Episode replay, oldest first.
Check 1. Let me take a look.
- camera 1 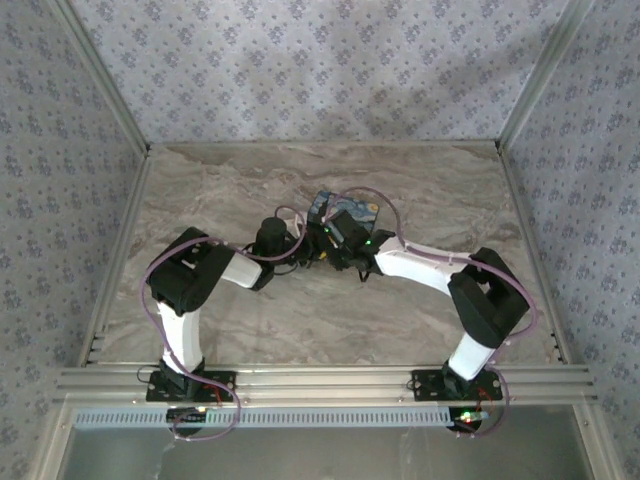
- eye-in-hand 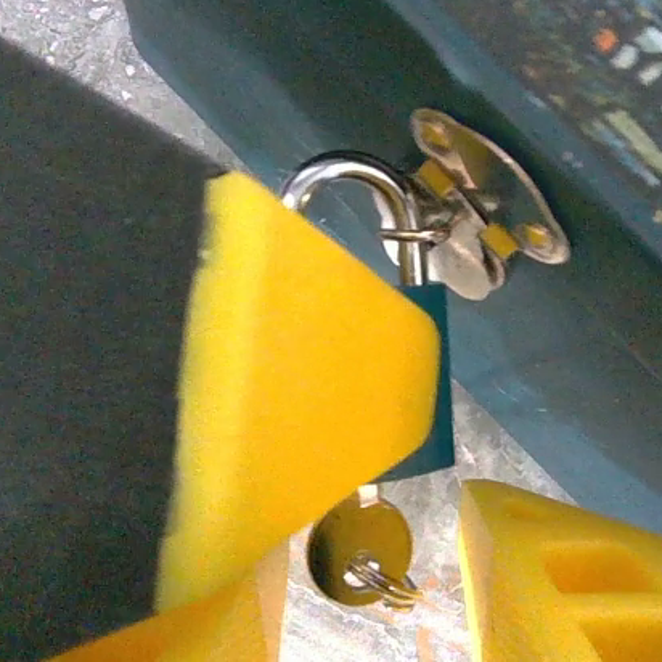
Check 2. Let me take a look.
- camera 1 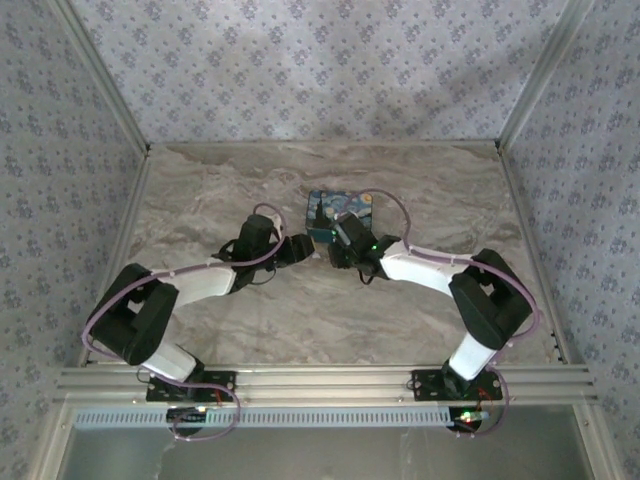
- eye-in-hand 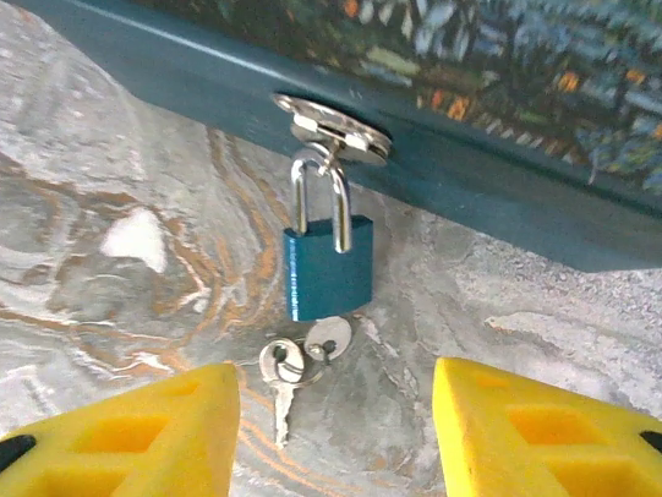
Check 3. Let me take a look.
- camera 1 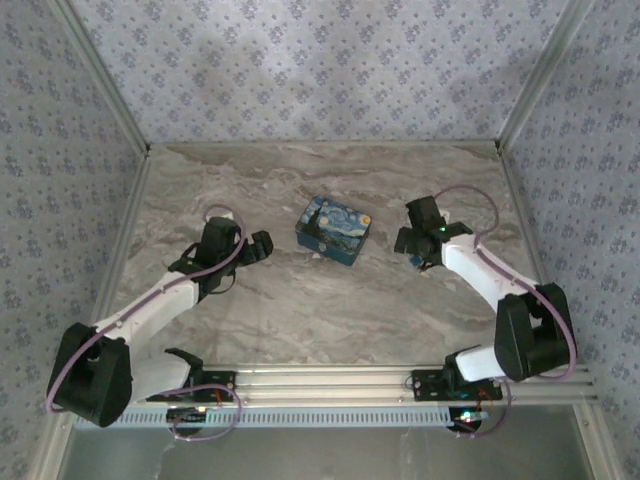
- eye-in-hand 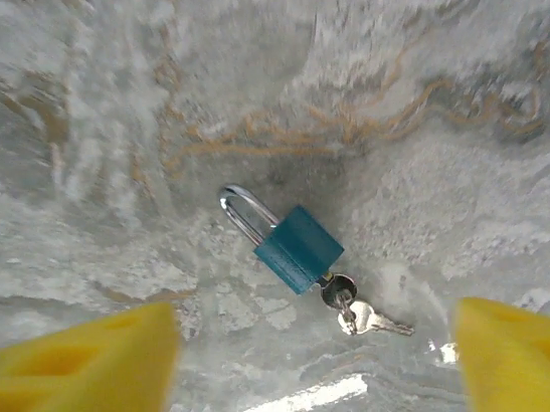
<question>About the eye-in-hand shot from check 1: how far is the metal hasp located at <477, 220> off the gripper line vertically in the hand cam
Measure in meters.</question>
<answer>Up 0.042 m</answer>
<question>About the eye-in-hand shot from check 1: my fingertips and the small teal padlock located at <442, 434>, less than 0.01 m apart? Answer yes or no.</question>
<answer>No</answer>
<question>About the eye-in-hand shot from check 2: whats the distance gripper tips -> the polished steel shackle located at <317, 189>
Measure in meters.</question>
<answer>0.068 m</answer>
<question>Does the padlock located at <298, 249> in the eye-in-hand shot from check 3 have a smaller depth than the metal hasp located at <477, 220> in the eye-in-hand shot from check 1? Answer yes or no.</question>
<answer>No</answer>
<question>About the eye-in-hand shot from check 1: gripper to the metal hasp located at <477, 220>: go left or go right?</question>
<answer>Right</answer>
